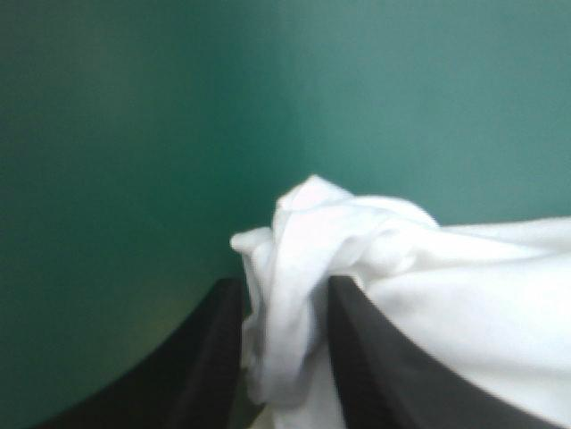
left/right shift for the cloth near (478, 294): right by 5 centimetres
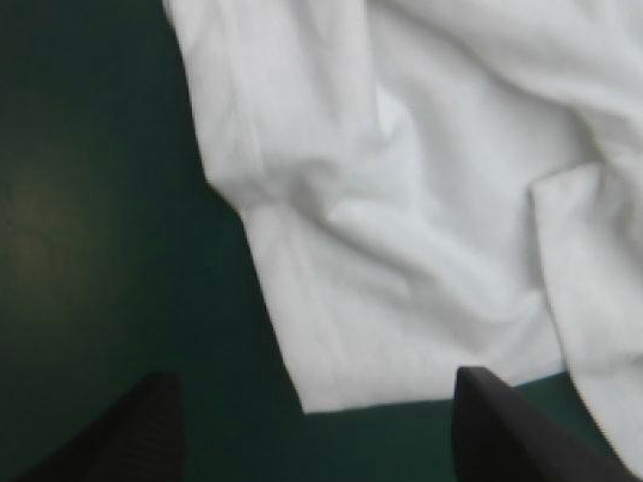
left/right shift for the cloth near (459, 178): right by 5 centimetres
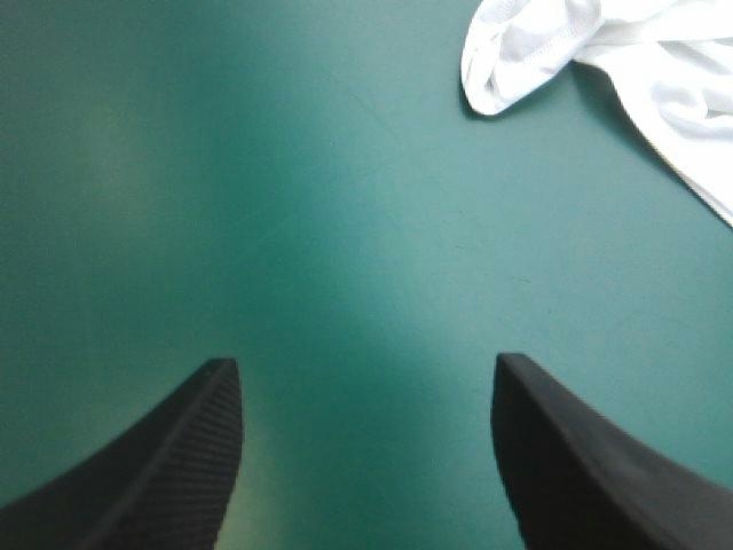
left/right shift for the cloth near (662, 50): right by 19 centimetres
